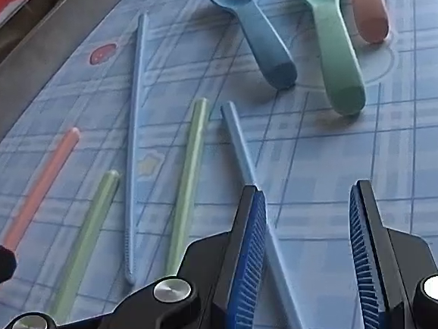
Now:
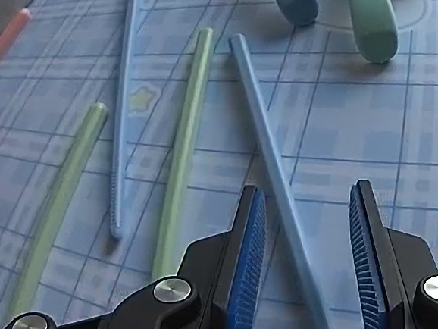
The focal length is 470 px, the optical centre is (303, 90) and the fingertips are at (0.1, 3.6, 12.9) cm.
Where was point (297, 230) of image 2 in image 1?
[280, 266]
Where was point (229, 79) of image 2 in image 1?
[222, 142]
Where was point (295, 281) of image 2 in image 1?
[279, 308]
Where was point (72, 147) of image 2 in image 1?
[90, 210]
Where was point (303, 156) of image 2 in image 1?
[286, 202]
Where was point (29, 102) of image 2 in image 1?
[50, 173]
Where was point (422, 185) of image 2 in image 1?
[388, 218]
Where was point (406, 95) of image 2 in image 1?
[375, 141]
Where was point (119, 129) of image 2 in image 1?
[130, 191]
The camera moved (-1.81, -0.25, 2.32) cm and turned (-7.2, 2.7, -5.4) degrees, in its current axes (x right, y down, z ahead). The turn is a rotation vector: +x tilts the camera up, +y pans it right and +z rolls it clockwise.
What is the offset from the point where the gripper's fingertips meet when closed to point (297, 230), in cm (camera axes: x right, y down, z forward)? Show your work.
Match in image 1: (280, 266)
Lens distortion: significant, but it mostly cancels in the depth
With the camera's turn undone = (280, 266) rotated by (7.2, -2.7, 5.4) degrees = (246, 198)
Parallax in x = 246 - 297 = -51 px
Pixels from centre = 246 - 303 = -57 px
Depth = (focal length * move right - pixels from centre * move ahead) / parallax = (470 * (-1.81) - (-57) * 2.32) / (-51) = (-850.7 - (-132.24)) / (-51) = -718.46 / (-51) = 14.1 cm
Right of the camera = (x - centre x) * depth / focal length = (297 - 303) * 14.1 / 470 = -0.2 cm
Down from the camera = (y - centre y) * depth / focal length = (230 - 90) * 14.1 / 470 = 4.2 cm
Offset = (right, down, depth) - fingertips = (-0.2, 4.2, 14.1) - (0.1, 3.6, 12.9) = (-0.3, 0.6, 1.2) cm
Between the fingers? maybe
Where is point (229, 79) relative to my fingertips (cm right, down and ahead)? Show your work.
Match in image 1: (222, 142)
Lens distortion: small
With the camera's turn undone = (222, 142) rotated by (7.2, -2.7, 5.4) degrees = (198, 74)
Parallax in x = 198 - 229 = -31 px
Pixels from centre = 198 - 303 = -105 px
Depth = (focal length * move right - pixels from centre * move ahead) / parallax = (470 * (-1.81) - (-105) * 2.32) / (-31) = (-850.7 - (-243.6)) / (-31) = -607.1 / (-31) = 19.6 cm
Right of the camera = (x - centre x) * depth / focal length = (229 - 303) * 19.6 / 470 = -3.1 cm
Down from the camera = (y - centre y) * depth / focal length = (79 - 90) * 19.6 / 470 = -0.5 cm
Offset = (right, down, depth) - fingertips = (-3.1, -0.5, 19.6) - (0.1, 3.6, 12.9) = (-3.2, -4.1, 6.7) cm
Between the fingers? no
